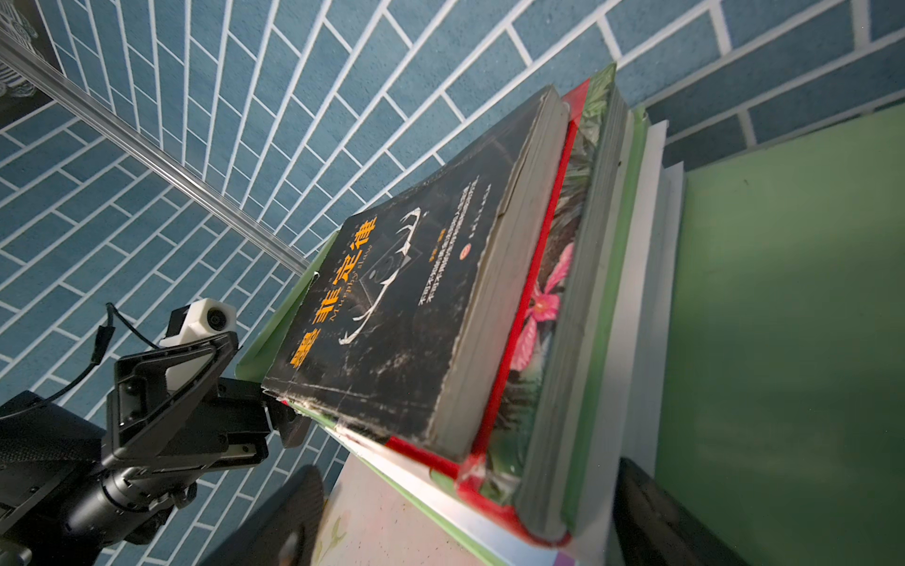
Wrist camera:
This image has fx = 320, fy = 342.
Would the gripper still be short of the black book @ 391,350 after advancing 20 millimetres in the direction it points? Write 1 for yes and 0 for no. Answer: 1
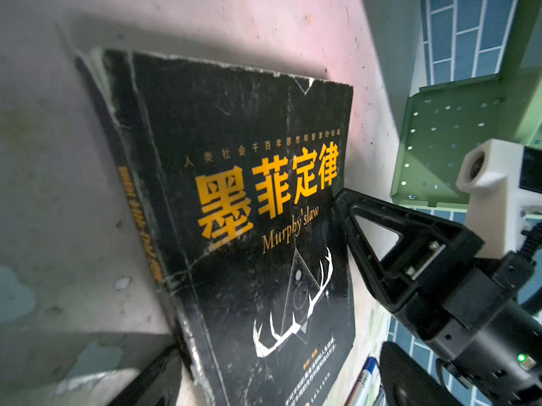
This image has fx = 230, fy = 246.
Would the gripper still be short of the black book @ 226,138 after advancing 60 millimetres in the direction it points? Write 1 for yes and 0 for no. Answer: 0
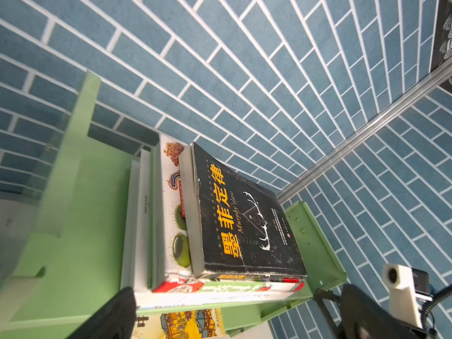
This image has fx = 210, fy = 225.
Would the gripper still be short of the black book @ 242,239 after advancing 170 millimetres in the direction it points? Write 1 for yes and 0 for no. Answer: 0
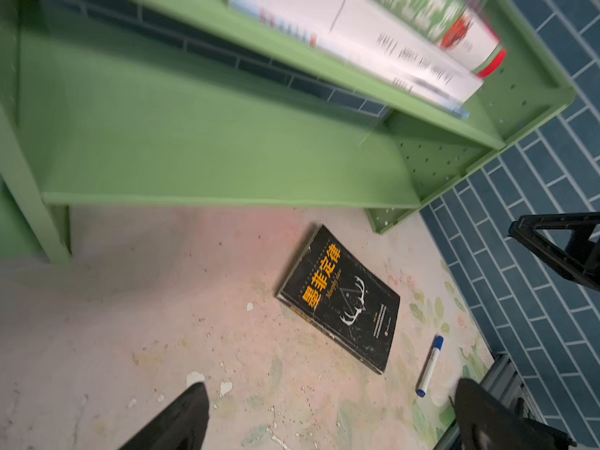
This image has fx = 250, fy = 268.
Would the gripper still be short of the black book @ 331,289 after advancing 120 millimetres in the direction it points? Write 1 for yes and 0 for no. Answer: 1
